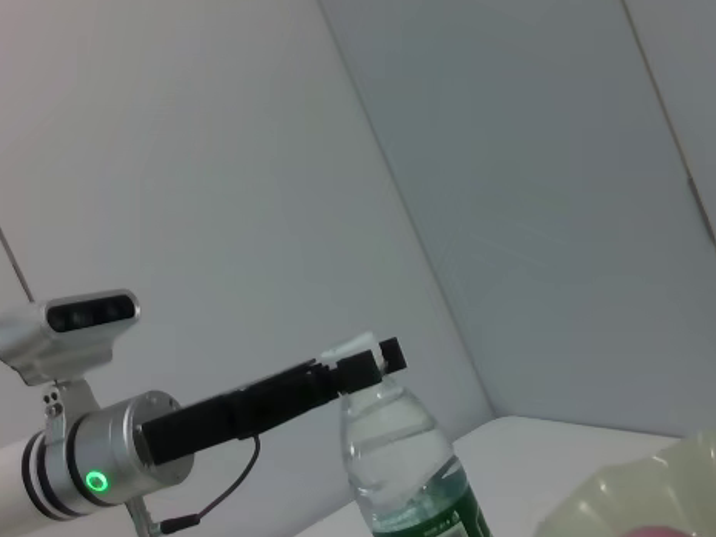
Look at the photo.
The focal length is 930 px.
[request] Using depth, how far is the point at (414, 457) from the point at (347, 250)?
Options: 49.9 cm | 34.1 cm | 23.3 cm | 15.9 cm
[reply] 49.9 cm
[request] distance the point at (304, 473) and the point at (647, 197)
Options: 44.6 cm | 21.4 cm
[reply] 44.6 cm
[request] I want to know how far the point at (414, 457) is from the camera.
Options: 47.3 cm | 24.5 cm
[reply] 47.3 cm
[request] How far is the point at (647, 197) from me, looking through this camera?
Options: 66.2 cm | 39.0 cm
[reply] 66.2 cm
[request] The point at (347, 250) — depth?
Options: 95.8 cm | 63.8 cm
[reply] 95.8 cm
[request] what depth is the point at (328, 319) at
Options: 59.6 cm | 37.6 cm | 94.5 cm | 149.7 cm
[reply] 94.5 cm
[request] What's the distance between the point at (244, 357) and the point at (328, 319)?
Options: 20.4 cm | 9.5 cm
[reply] 9.5 cm
